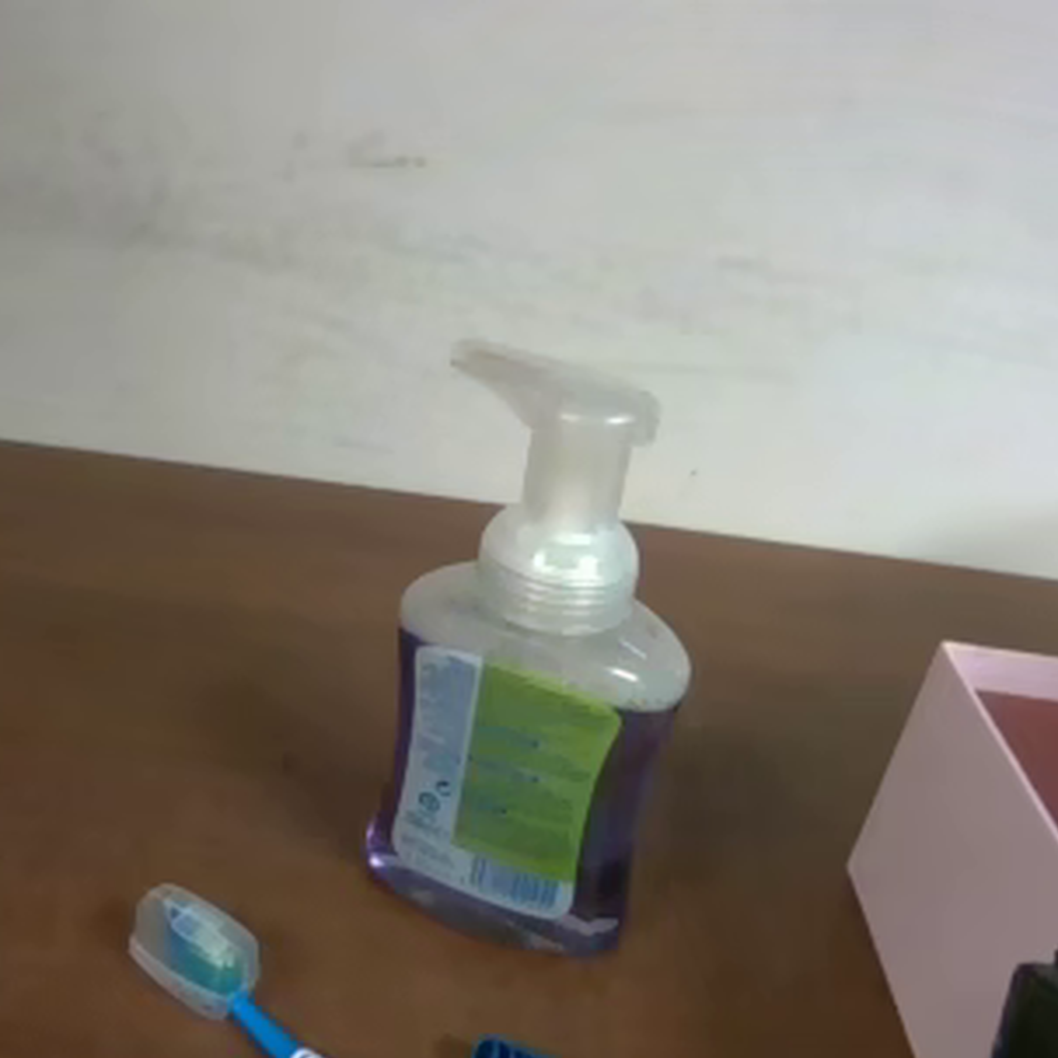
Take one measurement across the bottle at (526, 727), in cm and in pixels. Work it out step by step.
Actual size ≈ 16.5 cm
Endpoints: (482, 932), (602, 379)
Size in pixels = √((602 − 482)² + (932 − 379)²) = 566 px
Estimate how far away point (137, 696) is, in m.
0.426
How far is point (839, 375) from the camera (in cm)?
59.3
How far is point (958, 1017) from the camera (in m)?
0.298
